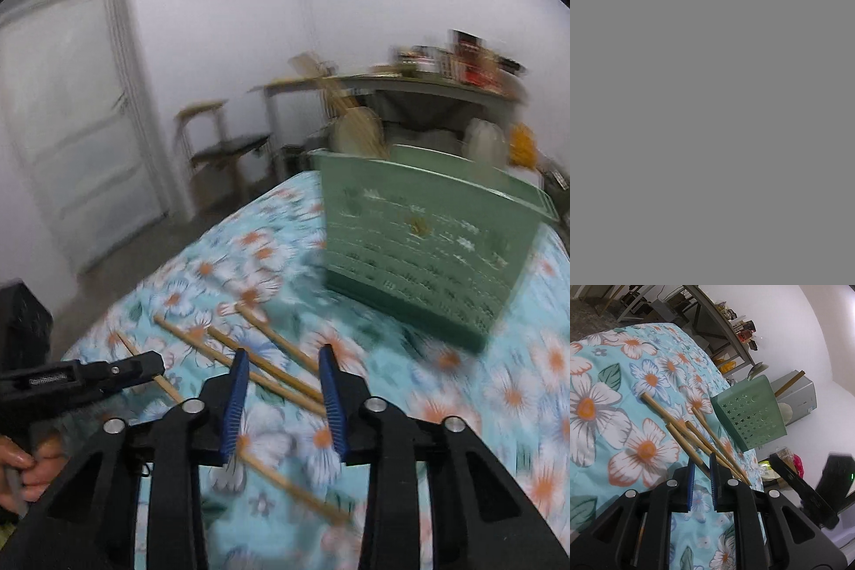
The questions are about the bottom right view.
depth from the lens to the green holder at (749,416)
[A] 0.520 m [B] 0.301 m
B
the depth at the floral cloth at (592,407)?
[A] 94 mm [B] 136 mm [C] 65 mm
C
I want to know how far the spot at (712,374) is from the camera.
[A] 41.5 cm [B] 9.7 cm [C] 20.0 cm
A
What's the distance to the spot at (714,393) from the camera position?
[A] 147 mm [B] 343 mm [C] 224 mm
B
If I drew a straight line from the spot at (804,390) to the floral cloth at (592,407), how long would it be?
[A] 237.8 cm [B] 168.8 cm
A
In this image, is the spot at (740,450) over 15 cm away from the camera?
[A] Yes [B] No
A
